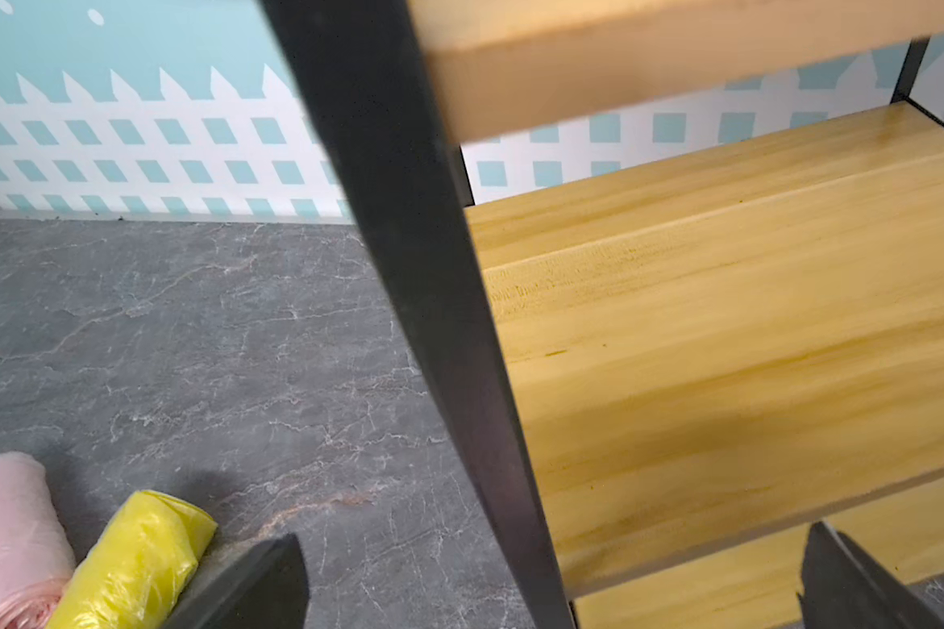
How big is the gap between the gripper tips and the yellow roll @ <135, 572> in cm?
approx. 36.8 cm
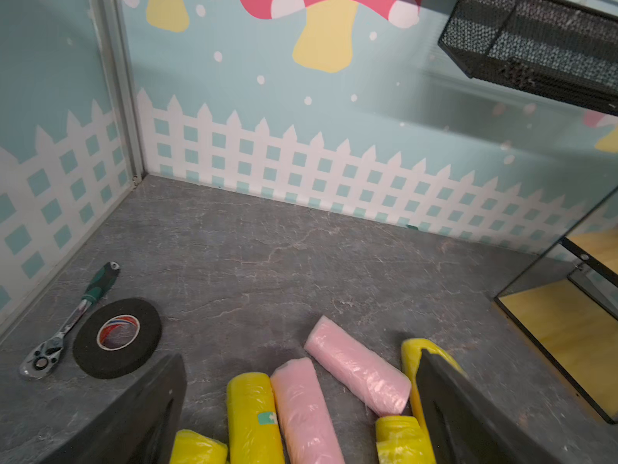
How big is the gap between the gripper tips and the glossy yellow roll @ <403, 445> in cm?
approx. 26.7 cm
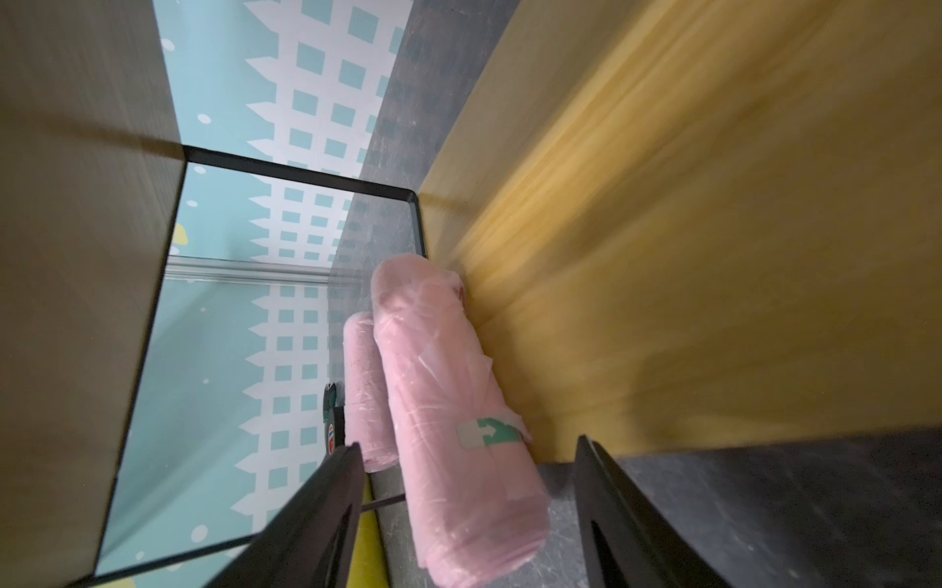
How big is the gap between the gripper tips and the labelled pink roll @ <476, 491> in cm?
approx. 2.7 cm
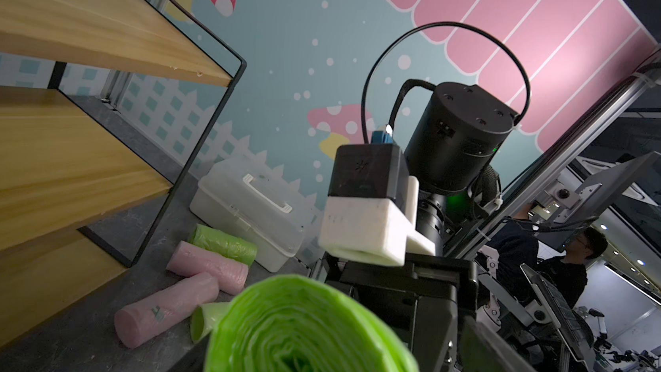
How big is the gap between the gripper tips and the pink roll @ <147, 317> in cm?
approx. 39.1 cm
